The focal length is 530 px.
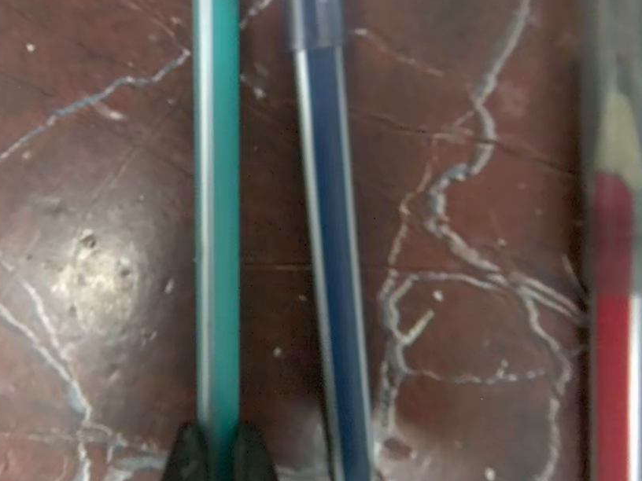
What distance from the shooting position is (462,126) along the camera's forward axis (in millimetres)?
91

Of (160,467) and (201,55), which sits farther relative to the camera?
(160,467)

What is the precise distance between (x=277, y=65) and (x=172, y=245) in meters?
0.035

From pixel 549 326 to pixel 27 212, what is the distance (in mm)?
93

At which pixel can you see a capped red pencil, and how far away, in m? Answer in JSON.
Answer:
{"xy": [617, 376], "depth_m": 0.100}

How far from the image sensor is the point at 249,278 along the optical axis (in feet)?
0.315

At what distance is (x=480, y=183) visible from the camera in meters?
0.095

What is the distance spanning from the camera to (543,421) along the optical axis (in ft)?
0.361

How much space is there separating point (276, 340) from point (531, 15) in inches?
2.59

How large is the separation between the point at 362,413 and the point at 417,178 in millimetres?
40

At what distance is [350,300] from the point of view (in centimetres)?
9.5

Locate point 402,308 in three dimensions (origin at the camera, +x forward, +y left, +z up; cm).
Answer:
(10.1, -1.3, -1.0)

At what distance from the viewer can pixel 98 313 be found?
0.095 metres

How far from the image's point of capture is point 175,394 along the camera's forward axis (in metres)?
0.102

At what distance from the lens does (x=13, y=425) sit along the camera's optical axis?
0.101 m

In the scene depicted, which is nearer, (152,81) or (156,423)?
(152,81)

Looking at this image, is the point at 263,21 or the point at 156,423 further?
the point at 156,423

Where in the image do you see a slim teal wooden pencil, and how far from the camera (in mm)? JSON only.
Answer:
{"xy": [216, 174], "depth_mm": 86}

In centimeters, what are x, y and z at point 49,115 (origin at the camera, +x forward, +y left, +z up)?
(8.3, 4.7, 2.0)

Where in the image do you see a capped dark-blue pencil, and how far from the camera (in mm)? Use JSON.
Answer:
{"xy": [322, 214], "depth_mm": 90}
